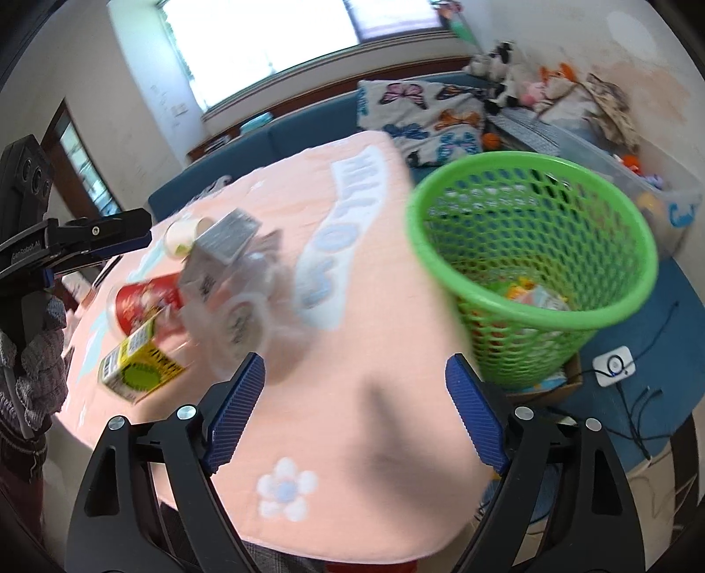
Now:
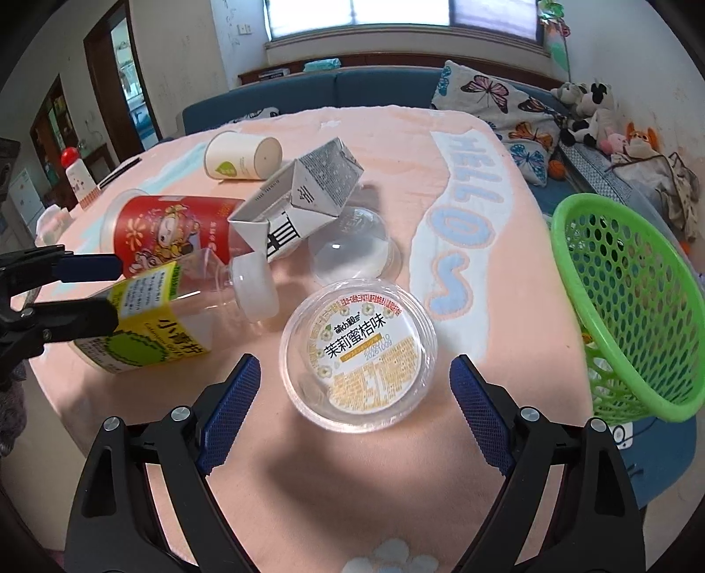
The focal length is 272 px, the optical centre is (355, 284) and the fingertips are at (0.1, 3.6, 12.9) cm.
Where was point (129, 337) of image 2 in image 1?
[135, 368]
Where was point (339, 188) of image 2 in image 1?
[230, 246]
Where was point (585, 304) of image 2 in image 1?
[431, 262]
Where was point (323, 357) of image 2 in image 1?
[232, 346]
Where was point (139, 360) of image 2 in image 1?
[145, 385]
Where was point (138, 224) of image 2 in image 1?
[128, 303]
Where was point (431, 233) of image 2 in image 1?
[312, 251]
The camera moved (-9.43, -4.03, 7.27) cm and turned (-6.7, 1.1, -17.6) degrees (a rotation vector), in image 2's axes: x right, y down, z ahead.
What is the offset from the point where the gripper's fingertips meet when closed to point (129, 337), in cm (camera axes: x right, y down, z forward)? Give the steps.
In image 1: (135, 368)
Lens distortion: too large to triangulate
Estimated depth ≈ 11.7 cm
Right of the camera ≈ -13.3 cm
Down from the camera ≈ 3.2 cm
Offset = (right, down, depth) − fingertips = (-13.3, 3.2, 11.7) − (0.1, 3.6, 12.9) = (-13.4, -0.4, -1.2) cm
Would the fingertips close on that exact spot? no
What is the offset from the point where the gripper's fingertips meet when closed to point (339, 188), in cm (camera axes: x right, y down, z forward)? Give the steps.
In image 1: (230, 246)
Lens distortion: too large to triangulate
Estimated depth ≈ 15.8 cm
Right of the camera ≈ -0.9 cm
Down from the camera ≈ -5.8 cm
Offset = (right, down, depth) − fingertips = (-0.9, -5.8, 15.8) − (0.1, 3.6, 12.9) = (-1.0, -9.4, 2.9) cm
Would the fingertips close on that exact spot? no
